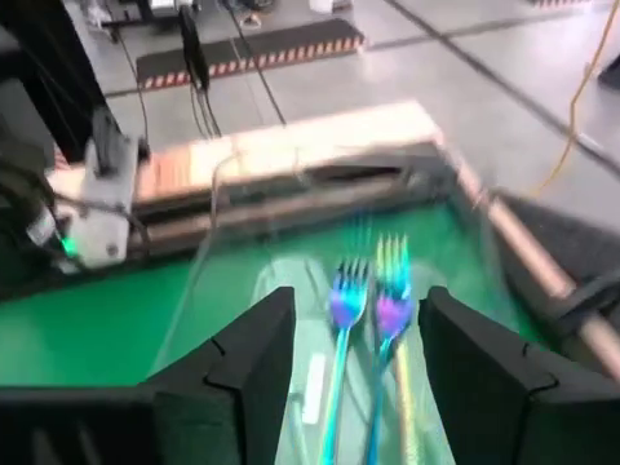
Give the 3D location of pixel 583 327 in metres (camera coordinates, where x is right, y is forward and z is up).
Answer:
(0.179, 0.268, -0.062)

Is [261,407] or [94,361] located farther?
[94,361]

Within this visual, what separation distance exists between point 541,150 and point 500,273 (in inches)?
68.57

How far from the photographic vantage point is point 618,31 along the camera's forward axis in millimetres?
2504

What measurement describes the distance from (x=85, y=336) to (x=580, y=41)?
3087 mm

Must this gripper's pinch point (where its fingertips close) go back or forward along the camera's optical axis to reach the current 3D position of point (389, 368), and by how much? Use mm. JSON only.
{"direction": "forward", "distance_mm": 165}

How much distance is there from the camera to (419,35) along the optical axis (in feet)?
8.93

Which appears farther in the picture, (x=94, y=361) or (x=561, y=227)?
(x=561, y=227)

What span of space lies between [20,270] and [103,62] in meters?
2.73

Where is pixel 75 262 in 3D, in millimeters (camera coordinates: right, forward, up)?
(-189, 338, -24)

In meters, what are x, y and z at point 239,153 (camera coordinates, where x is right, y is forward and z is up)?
(-0.076, 0.455, 0.086)

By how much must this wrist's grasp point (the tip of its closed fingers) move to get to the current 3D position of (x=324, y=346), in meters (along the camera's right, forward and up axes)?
(-0.002, 0.179, -0.060)

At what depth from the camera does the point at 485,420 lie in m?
0.07

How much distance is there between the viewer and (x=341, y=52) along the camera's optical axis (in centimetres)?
259.7

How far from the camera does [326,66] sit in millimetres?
2488

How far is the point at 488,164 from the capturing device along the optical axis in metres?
1.74

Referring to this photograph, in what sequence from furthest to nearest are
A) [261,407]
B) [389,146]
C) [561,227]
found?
1. [561,227]
2. [389,146]
3. [261,407]

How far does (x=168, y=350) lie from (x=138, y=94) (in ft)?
7.71

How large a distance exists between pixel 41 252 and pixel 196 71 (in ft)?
3.38

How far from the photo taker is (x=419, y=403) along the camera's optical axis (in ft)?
0.85

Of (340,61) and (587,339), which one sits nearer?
(587,339)

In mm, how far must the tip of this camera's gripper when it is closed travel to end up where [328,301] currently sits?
206

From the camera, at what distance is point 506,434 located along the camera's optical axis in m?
0.06

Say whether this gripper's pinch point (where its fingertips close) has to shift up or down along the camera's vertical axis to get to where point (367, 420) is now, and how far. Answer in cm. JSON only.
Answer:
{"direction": "down", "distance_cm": 9.5}

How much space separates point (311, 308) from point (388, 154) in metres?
0.18

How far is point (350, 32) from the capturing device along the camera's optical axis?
278.3cm

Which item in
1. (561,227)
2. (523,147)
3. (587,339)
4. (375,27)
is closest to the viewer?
(587,339)
